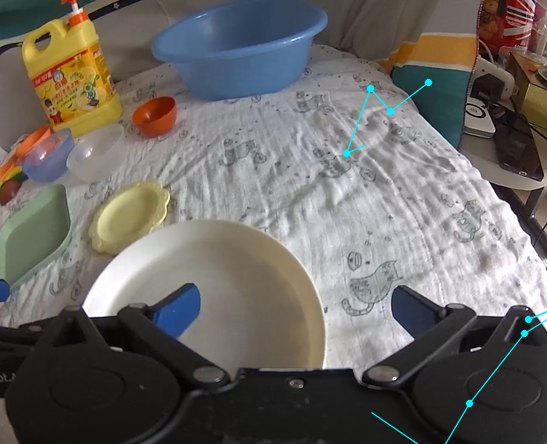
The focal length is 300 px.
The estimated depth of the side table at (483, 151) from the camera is 0.34 m.
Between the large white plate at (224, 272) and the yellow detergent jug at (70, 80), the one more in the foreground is the large white plate.
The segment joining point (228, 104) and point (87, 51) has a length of 0.26 m.
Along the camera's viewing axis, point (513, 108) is 0.40 m out.
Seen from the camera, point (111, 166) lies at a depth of 0.34 m.
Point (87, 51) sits 0.35 m from the camera.
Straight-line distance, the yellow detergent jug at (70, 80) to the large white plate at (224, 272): 0.43 m.
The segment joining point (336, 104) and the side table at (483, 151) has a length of 0.23 m.
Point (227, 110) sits 0.39 m from the camera.
